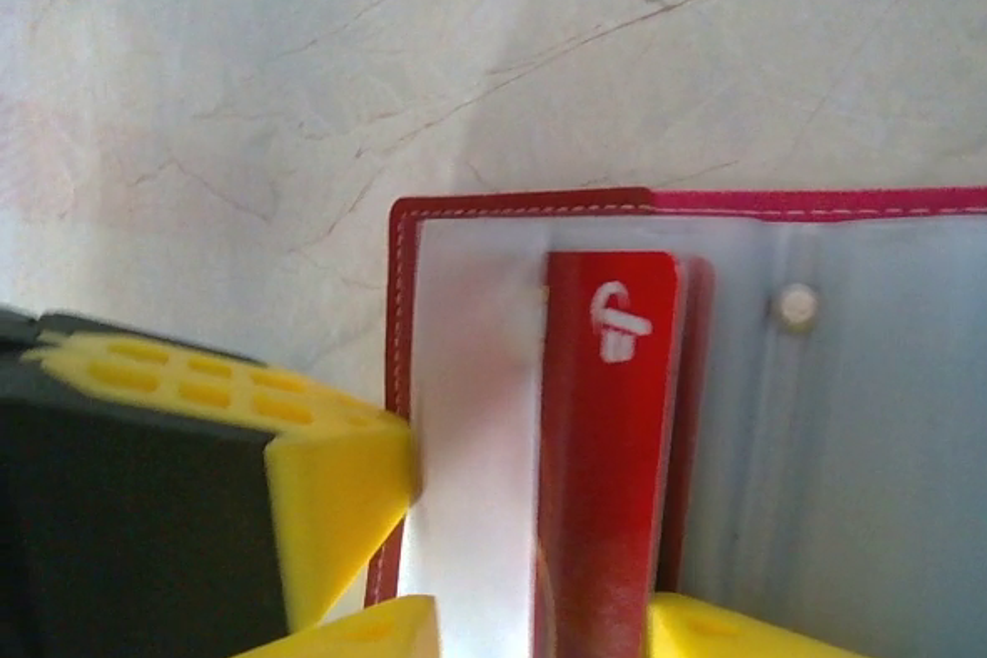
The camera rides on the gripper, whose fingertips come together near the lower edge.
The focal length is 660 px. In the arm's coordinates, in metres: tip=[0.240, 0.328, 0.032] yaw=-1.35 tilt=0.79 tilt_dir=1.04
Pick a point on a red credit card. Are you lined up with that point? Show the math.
Red credit card: at (613, 324)
Spot straight below the gripper: (565, 616)
Gap right in the image ≈ 0.012 m
Gap up in the image ≈ 0.042 m
Image right, in the arm's axes = (cos(yaw), sin(yaw)) = (cos(-1.35), sin(-1.35)) = (0.219, -0.976)
Image up, in the arm's axes = (-sin(yaw), cos(yaw)) = (0.976, 0.219)
Move = gap right · image right + gap up · image up = 0.012 · (0.219, -0.976) + 0.042 · (0.976, 0.219) = (0.044, -0.003) m
Goal = tip + move = (0.240, 0.328) + (0.044, -0.003) = (0.284, 0.325) m
Distance to move = √(0.044² + (-0.003)²) = 0.044 m
Lined up (within 0.02 m)? 0.044 ≥ 0.02, so no
